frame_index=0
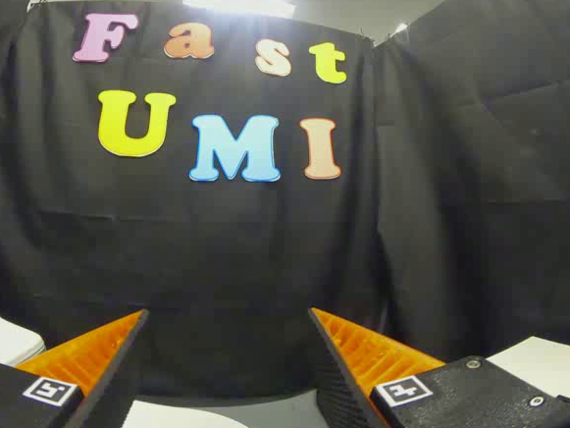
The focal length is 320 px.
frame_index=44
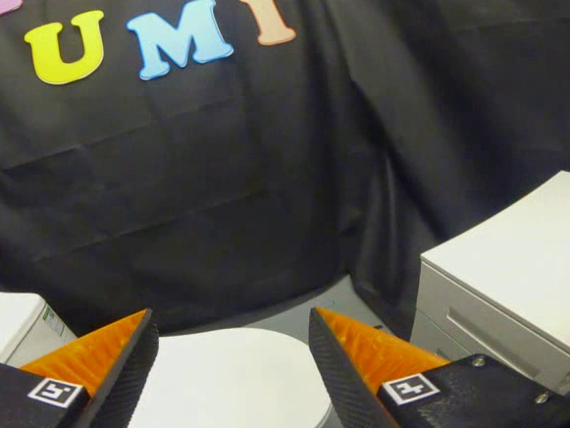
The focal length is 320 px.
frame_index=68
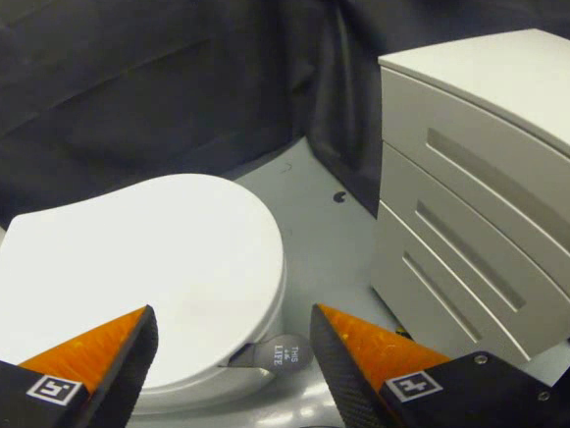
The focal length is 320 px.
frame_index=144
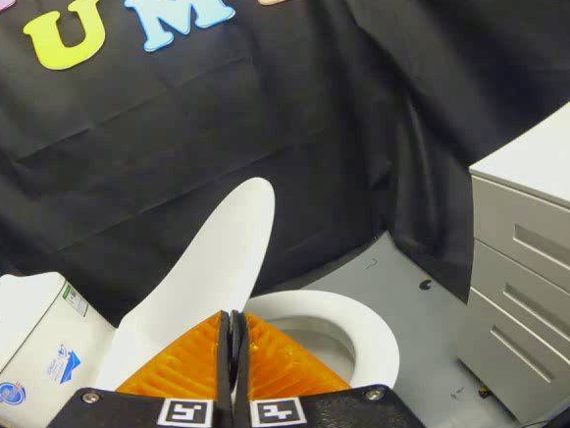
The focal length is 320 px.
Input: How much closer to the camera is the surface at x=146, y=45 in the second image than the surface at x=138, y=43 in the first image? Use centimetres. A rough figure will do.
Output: 24
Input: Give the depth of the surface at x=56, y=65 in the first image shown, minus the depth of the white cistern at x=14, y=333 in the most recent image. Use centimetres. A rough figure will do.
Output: 69
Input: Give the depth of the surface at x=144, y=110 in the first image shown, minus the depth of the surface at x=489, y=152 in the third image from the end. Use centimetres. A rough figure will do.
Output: 38
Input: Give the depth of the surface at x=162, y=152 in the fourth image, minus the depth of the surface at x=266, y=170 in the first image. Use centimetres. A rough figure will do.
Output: -24
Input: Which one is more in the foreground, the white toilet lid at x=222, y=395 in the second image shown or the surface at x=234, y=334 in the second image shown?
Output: white toilet lid at x=222, y=395 in the second image shown
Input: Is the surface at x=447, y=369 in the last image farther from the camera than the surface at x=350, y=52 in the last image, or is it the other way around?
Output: surface at x=350, y=52 in the last image
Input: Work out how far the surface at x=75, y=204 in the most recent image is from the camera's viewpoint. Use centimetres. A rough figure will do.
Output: 95
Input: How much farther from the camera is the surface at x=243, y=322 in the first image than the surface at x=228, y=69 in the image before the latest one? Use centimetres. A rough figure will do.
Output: 18
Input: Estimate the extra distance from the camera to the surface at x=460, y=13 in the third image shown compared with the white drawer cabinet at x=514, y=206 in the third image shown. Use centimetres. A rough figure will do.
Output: 31
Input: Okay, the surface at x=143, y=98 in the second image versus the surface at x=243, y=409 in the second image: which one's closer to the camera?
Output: surface at x=243, y=409 in the second image
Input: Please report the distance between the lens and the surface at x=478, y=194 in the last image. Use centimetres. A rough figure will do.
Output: 40
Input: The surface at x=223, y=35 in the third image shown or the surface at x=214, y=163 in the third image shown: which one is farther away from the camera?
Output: surface at x=214, y=163 in the third image shown
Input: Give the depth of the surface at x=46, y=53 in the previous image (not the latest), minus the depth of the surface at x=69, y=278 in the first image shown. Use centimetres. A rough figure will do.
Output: -33
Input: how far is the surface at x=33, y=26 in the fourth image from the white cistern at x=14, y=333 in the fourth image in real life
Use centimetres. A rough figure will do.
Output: 123
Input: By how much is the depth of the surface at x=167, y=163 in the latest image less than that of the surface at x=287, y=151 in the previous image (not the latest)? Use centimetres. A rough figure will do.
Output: 25
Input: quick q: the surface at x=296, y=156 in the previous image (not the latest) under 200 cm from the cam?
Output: yes
